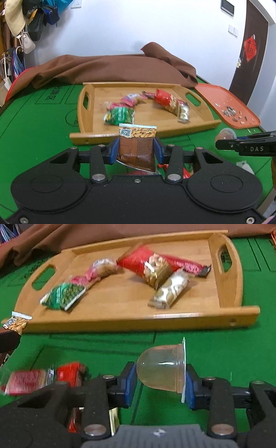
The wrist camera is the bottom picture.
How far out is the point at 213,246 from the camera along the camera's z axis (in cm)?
34.8

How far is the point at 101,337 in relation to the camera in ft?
0.913

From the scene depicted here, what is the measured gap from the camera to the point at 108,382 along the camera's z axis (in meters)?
0.102

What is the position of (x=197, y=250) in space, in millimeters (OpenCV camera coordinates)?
(106, -156, 366)

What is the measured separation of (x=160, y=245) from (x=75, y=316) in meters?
0.240

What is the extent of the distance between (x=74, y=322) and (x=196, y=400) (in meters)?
0.214

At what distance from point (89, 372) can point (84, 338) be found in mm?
59

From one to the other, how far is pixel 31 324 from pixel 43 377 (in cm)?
9.3

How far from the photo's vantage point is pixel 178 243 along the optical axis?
39.7cm

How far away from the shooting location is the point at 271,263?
0.310 meters

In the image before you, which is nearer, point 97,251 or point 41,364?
point 41,364

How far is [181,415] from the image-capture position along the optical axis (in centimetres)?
18.5

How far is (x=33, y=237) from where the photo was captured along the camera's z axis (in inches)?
19.60

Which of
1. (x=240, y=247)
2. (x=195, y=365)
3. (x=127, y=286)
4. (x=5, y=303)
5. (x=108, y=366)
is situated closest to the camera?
(x=195, y=365)

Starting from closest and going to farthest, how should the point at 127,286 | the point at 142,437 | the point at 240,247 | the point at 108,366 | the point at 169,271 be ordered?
the point at 142,437 < the point at 108,366 < the point at 169,271 < the point at 127,286 < the point at 240,247

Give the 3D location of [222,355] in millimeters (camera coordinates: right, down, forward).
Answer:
(88, 22, 217)

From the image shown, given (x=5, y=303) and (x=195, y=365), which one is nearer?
(x=195, y=365)

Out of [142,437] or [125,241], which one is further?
[125,241]

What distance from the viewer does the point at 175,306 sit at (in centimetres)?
27.3

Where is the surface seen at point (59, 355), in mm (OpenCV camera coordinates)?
(-104, 27, 274)

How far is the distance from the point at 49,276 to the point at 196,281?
0.333m

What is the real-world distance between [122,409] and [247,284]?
0.244 metres

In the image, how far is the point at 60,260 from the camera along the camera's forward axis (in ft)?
1.426
